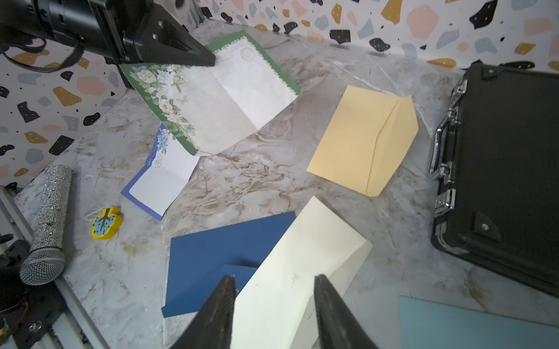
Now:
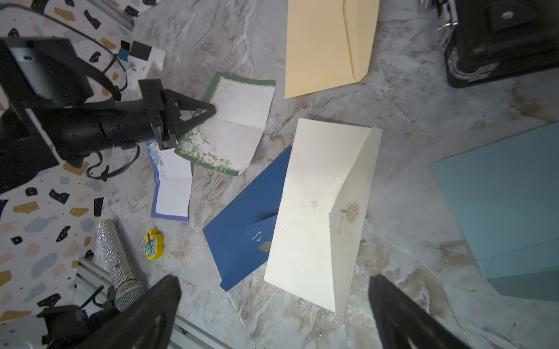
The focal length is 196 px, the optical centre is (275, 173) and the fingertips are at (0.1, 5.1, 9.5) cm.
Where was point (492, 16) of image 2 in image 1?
[476, 221]
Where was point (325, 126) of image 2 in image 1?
[331, 215]
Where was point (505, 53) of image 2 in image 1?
[476, 249]
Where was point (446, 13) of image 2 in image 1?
[448, 196]
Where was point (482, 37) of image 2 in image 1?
[466, 229]
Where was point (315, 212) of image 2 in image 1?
[293, 285]
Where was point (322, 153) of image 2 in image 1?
[319, 236]
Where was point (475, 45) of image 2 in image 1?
[460, 231]
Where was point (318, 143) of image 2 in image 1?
[320, 225]
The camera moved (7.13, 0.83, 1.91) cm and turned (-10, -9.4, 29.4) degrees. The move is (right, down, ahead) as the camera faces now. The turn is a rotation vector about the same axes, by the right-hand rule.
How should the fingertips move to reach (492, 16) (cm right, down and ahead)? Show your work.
Match in image 1: (476, 221)
Lens distortion: small
Corrected for the turn = (476, 221) rotated by (10, 9.4, -29.4) degrees = (549, 55)
Shift in x = 549 - 492 = 57 px
Pixels from centre = 549 - 275 = 274 px
Depth = (focal length × move right - pixels from centre × move ahead) / shift = (196 × 7.13 - 274 × 1.91) / 57 = (1397.48 - 523.34) / 57 = 874.14 / 57 = 15.3 cm
Right of the camera ≈ 17.0 cm
Down from the camera ≈ -11.4 cm
Offset = (right, down, depth) - fingertips = (17.0, -11.4, 15.3) - (0.1, 5.1, 9.5) = (16.9, -16.5, 5.8) cm
Is that point where the fingertips would close? no
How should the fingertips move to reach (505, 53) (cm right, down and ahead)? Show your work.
Match in image 1: (476, 249)
Lens distortion: small
Corrected for the turn = (476, 249) rotated by (10, 9.4, -29.4) degrees = (560, 87)
Shift in x = 560 - 505 = 55 px
Pixels from centre = 560 - 275 = 285 px
Depth = (focal length × move right - pixels from centre × move ahead) / shift = (196 × 7.13 - 285 × 1.91) / 55 = (1397.48 - 544.35) / 55 = 853.13 / 55 = 15.5 cm
Right of the camera ≈ 18.3 cm
Down from the camera ≈ -8.8 cm
Offset = (right, down, depth) - fingertips = (18.3, -8.8, 15.5) - (0.1, 5.1, 9.5) = (18.2, -13.9, 6.0) cm
Is that point where the fingertips would close? no
